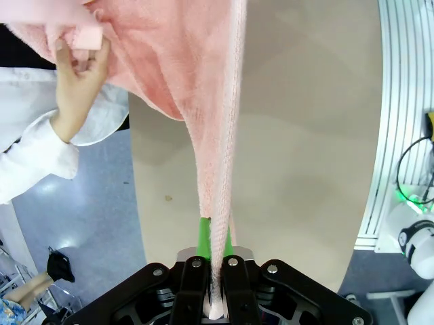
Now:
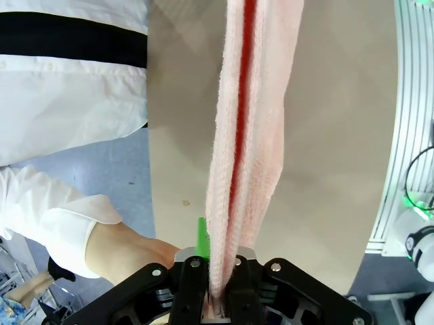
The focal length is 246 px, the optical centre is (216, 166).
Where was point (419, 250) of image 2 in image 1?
[412, 245]
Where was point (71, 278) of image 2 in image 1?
[70, 279]
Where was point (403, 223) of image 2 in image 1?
[396, 218]
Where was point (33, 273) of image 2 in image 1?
[33, 275]
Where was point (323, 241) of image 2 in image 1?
[309, 236]
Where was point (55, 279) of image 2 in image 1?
[54, 280]
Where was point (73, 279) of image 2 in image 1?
[72, 280]
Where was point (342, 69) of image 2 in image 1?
[322, 58]
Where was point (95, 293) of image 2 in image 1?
[94, 294]
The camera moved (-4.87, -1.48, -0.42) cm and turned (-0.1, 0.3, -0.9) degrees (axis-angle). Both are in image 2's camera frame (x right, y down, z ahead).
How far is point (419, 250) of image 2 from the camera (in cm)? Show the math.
In image 1: (412, 245)
Lens distortion: too large to triangulate
Estimated depth ≈ 47.1 cm
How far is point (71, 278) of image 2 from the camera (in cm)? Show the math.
In image 1: (70, 279)
Lens distortion: too large to triangulate
Estimated depth ≈ 235.8 cm
